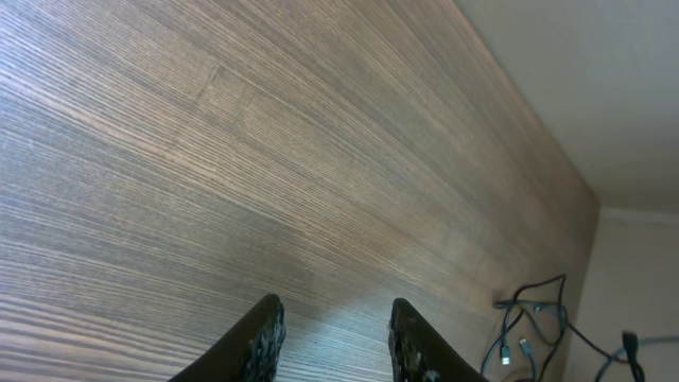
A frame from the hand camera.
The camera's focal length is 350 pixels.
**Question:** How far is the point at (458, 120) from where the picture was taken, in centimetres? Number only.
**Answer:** 50.1

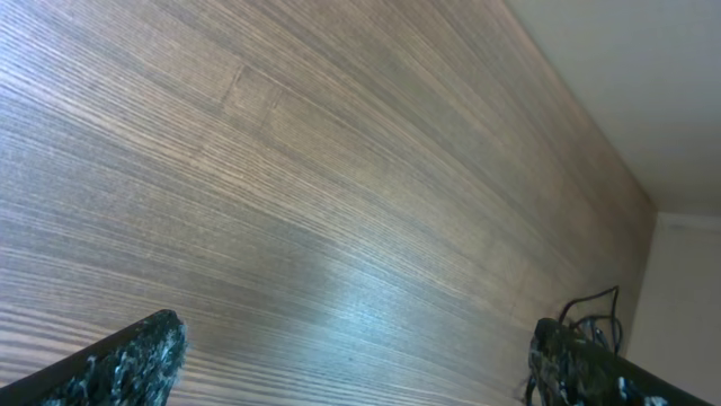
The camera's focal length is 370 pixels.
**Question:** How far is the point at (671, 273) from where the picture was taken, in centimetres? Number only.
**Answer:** 78.8

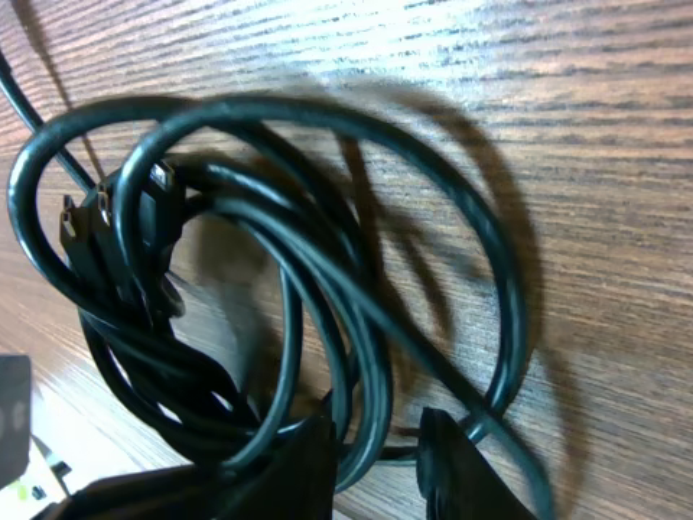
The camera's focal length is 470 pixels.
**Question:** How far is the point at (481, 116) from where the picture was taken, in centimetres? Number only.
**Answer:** 8.6

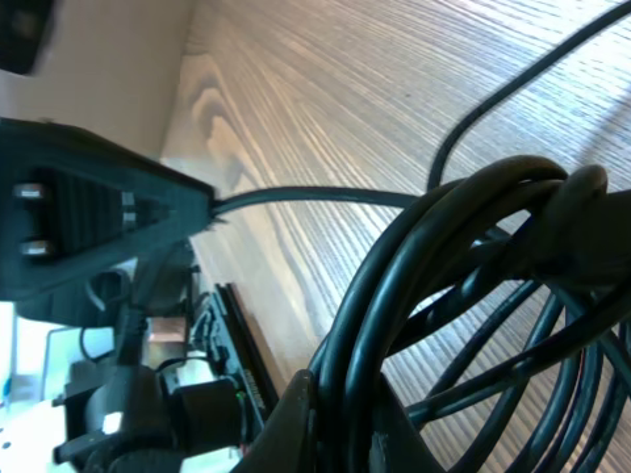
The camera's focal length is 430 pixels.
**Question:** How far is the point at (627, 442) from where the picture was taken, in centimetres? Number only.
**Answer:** 16.8

